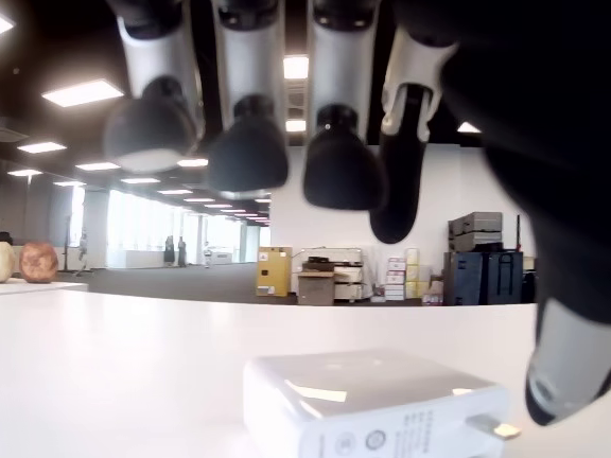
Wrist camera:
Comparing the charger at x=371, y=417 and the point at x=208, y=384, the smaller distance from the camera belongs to the charger at x=371, y=417.
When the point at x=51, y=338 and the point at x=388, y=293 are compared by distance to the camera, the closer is the point at x=51, y=338.
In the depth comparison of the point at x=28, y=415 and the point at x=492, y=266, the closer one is the point at x=28, y=415.
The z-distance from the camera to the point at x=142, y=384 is 19.1 centimeters.
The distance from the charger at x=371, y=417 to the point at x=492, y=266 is 455.6 centimeters.
